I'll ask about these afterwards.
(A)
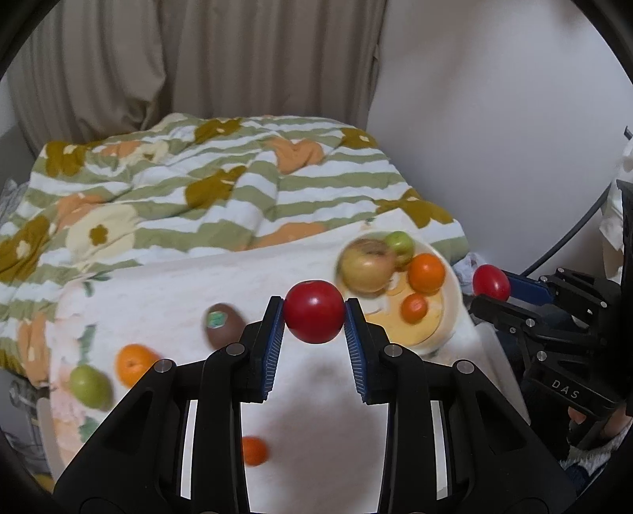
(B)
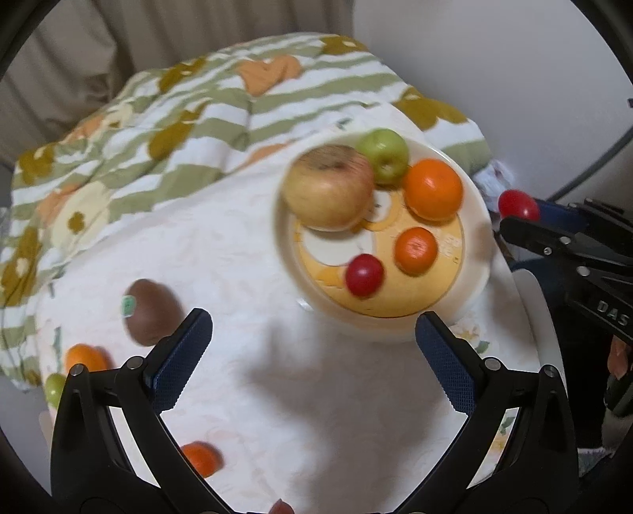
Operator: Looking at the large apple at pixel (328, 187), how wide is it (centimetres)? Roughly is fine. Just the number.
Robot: 7
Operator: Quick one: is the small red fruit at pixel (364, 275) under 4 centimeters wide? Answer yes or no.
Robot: yes
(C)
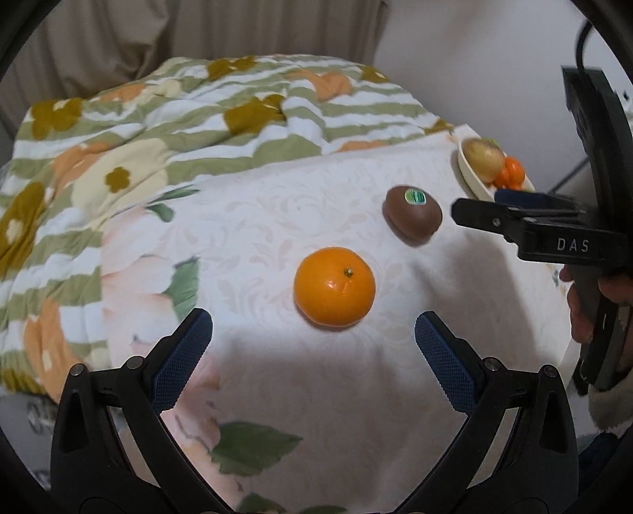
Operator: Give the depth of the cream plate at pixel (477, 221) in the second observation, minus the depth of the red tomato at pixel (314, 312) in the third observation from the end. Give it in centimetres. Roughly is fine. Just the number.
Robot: 9
